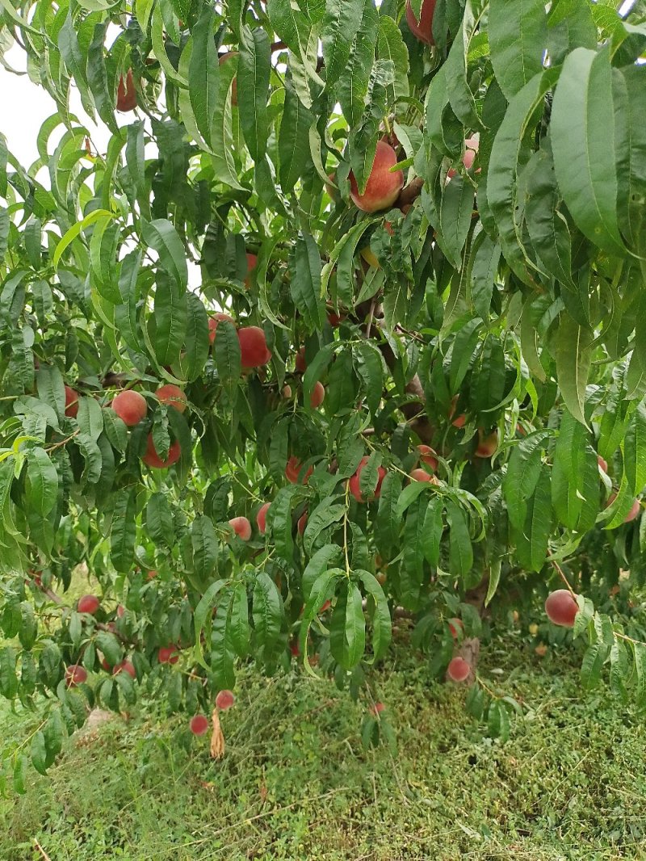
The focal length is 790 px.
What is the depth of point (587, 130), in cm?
49.3
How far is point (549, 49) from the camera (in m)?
0.567
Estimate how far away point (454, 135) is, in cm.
66.2
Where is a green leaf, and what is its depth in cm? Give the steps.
Position in the image: (595, 147)
Endpoints: (580, 49), (601, 247)
Size in pixels = √((601 - 580)² + (247 - 49)²) = 199 px
Actual size ≈ 12.5 cm
Depth = focal length × actual size / size in pixels = 790 × 12.5 / 199 = 49.6 cm
